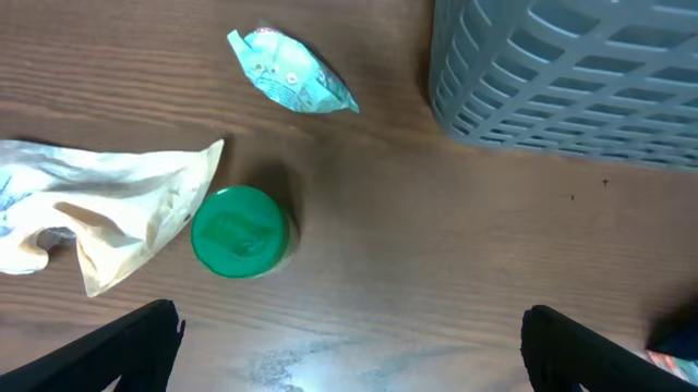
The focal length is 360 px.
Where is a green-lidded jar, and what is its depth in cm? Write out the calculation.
Location: (243, 229)
Edges: (205, 199), (274, 268)
Apparent size = sqrt((274 - 205)^2 + (268 - 199)^2) = 98 px
Real size: about 6.9 cm
Distance = focal length * real size / apparent size = 360 * 6.9 / 98 = 25.3 cm
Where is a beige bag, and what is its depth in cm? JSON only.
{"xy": [124, 197], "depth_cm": 29.1}
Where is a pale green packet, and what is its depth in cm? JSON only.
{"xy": [287, 72], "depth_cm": 32.0}
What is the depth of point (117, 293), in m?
0.317
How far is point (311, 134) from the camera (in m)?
0.348
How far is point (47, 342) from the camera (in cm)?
30.8
